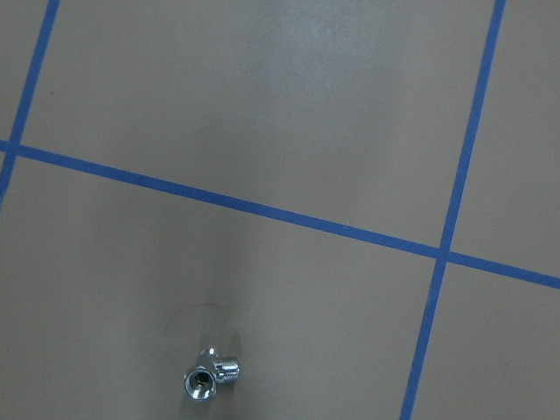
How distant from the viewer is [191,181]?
0.374 meters

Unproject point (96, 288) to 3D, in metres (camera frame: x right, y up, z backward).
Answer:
(-0.164, -0.070, -0.365)

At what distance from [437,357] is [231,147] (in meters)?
0.272

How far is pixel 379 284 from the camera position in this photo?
0.377 metres

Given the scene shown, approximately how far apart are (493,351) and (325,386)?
0.159m

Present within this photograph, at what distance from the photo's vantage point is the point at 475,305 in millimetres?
381

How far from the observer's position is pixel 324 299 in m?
0.375

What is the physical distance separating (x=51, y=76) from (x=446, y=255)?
0.400 metres

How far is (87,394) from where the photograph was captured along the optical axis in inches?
14.20

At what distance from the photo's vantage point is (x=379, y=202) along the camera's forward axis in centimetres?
38.1

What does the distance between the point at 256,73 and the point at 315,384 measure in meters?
0.291

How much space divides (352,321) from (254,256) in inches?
4.25

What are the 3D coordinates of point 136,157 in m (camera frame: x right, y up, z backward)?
(-0.131, 0.048, -0.372)

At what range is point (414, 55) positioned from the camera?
38.8cm

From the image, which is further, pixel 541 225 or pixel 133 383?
pixel 541 225

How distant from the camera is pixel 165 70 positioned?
37.7 centimetres

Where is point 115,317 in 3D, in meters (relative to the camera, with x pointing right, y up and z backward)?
(-0.148, -0.096, -0.365)

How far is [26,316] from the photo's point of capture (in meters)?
0.361

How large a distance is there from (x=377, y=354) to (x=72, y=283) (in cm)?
28.3
